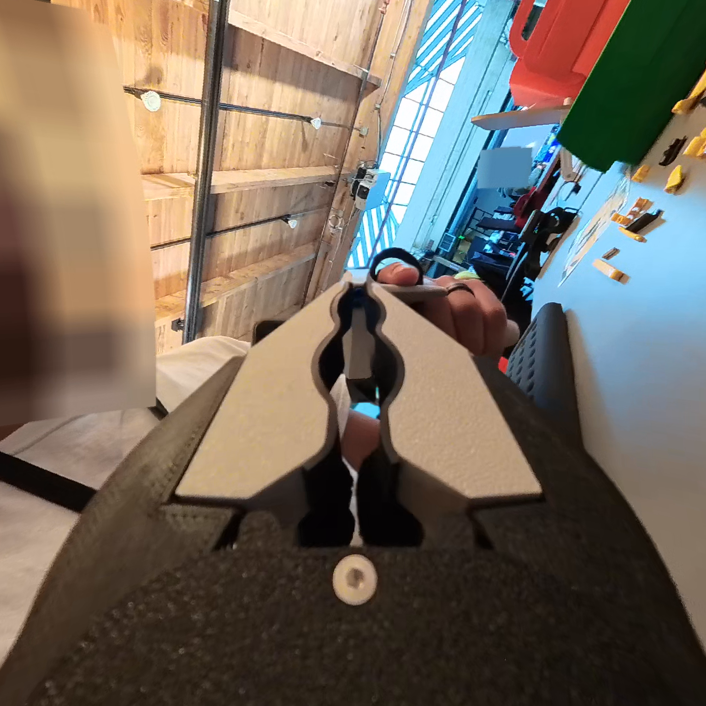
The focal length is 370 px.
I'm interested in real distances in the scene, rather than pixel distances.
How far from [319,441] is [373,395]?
15.8 centimetres

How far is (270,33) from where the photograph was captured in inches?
111.95

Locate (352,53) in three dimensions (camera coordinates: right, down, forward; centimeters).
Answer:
(-1.0, -368.2, 425.4)

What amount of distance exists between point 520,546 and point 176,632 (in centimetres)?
4.8

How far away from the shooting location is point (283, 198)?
4.662m

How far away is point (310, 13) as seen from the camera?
340.8cm

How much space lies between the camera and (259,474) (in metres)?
0.070

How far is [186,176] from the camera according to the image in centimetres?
313.0

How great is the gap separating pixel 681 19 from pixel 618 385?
424 millimetres

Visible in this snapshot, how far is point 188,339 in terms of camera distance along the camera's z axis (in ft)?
12.338

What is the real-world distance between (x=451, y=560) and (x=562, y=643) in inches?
0.57

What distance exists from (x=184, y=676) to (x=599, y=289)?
1.282 feet

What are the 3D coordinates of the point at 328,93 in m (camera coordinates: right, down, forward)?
(-0.303, -3.197, 4.317)

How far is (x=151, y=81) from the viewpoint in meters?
2.536

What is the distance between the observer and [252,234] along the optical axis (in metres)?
4.532

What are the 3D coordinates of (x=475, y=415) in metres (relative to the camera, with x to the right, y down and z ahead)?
(0.026, 0.013, 0.079)

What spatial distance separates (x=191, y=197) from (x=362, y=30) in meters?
3.081

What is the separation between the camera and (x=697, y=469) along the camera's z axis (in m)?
0.136
